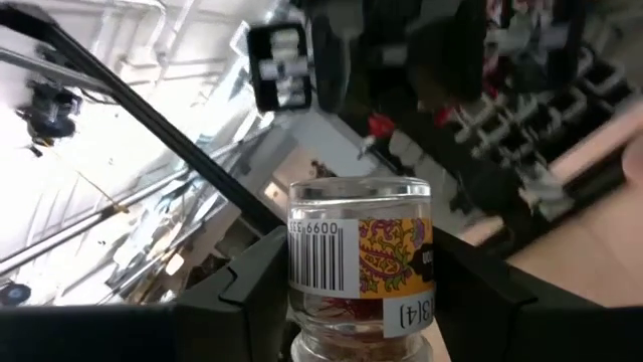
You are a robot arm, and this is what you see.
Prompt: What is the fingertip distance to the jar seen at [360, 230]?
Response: 1.2 inches.

